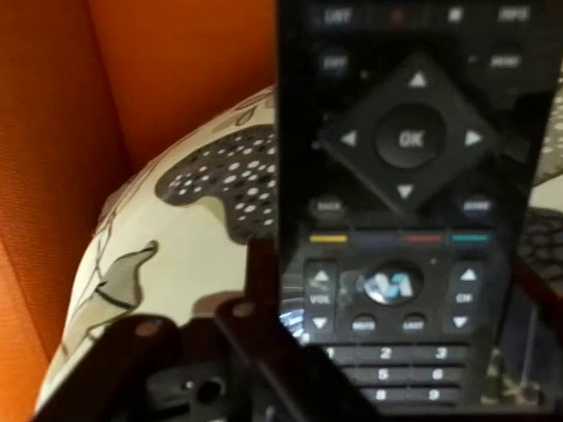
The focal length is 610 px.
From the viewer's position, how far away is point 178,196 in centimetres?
37.3

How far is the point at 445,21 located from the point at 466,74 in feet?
0.039

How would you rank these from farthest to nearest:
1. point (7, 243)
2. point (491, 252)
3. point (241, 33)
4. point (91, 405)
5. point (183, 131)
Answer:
1. point (183, 131)
2. point (241, 33)
3. point (7, 243)
4. point (491, 252)
5. point (91, 405)

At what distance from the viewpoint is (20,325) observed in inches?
17.93

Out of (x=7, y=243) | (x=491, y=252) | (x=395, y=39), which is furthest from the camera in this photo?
(x=7, y=243)

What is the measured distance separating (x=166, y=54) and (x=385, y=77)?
0.433 metres

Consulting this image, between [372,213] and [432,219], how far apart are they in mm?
13

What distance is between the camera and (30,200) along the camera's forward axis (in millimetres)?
437

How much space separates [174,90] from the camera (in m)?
0.539

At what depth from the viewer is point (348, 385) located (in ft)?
0.305

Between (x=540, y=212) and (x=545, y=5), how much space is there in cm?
17.9

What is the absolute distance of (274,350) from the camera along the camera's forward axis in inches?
4.13

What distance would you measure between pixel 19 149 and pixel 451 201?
1.210 ft

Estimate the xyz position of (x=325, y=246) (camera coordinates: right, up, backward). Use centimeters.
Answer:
(1.0, -0.8, -14.2)

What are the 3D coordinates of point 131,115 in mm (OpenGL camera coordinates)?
(-139, 88, -560)

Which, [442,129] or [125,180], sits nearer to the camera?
[442,129]

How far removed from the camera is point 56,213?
467 millimetres

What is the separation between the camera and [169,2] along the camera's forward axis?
50.1 centimetres

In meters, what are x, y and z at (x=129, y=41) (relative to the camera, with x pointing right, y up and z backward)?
(-0.133, 0.148, -0.527)

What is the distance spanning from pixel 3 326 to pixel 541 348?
1.386ft

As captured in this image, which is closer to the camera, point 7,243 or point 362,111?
point 362,111

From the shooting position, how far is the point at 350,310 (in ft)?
0.491

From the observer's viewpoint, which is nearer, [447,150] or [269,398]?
[269,398]
